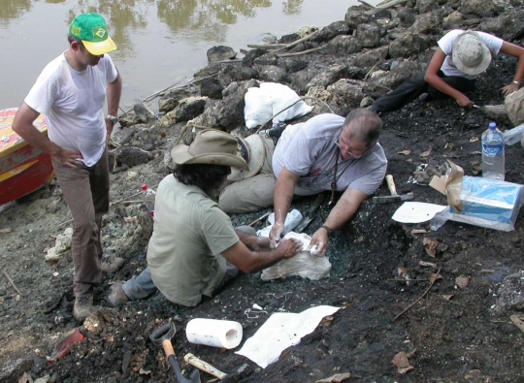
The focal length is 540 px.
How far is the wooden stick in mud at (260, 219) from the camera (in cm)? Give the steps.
Edge pixels: (249, 225), (270, 212)
Physical span ~ 23.8 cm
Span in pixels = sqrt((270 - 249)**2 + (225 - 212)**2) = 25 px
Distance from the camera = focal length * physical span / span in pixels = 540 * 23.8 / 25 = 514.1 cm
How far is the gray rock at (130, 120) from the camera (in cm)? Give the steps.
Edge pixels: (119, 123), (137, 116)
Physical span ~ 34.3 cm
Span in pixels = sqrt((137 - 119)**2 + (123 - 116)**2) = 19 px
Distance from the camera = focal length * physical span / span in pixels = 540 * 34.3 / 19 = 974.8 cm
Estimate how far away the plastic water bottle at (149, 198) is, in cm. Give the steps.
Edge pixels: (147, 186), (151, 216)
Physical span ~ 32.6 cm
Span in pixels = sqrt((151 - 147)**2 + (216 - 186)**2) = 30 px
Distance from the camera = focal length * physical span / span in pixels = 540 * 32.6 / 30 = 586.8 cm
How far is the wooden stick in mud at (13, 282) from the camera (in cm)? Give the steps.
Edge pixels: (2, 269), (21, 295)
Physical span ~ 30.8 cm
Span in pixels = sqrt((21 - 2)**2 + (295 - 269)**2) = 32 px
Distance from the camera = focal length * physical span / span in pixels = 540 * 30.8 / 32 = 519.8 cm
